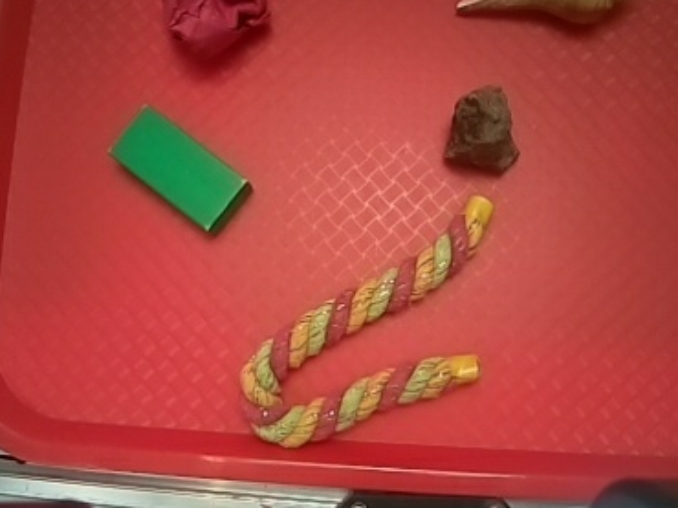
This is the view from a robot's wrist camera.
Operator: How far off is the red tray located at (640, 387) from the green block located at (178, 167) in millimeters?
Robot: 235 millimetres
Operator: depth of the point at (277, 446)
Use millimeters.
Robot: 261 millimetres
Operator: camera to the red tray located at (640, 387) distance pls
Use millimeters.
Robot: 270 millimetres
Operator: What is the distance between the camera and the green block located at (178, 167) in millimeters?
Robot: 279 millimetres
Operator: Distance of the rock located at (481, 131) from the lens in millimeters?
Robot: 270 millimetres
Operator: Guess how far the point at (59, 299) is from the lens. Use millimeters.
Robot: 277 millimetres
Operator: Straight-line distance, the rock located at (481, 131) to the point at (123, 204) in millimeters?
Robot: 166 millimetres
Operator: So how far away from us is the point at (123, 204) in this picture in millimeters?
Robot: 285 millimetres
